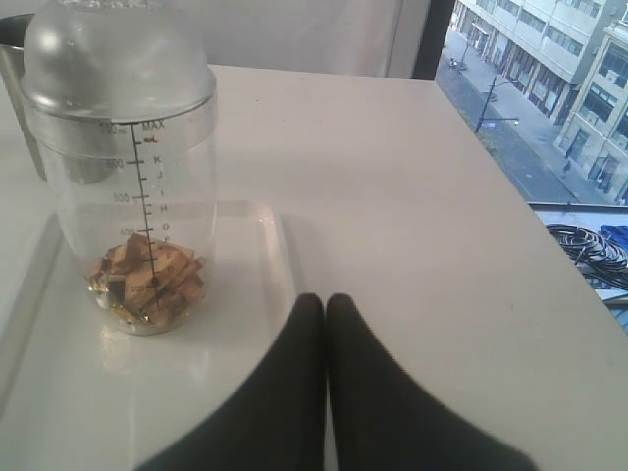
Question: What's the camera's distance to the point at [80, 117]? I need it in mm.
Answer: It's about 198 mm away.

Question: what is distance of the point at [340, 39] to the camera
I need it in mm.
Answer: Depth: 781 mm.

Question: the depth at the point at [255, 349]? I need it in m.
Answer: It's roughly 0.310 m from the lens.

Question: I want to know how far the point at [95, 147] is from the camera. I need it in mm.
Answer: I'd say 208 mm.

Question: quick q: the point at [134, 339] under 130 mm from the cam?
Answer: No

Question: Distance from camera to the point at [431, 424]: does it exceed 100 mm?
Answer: No

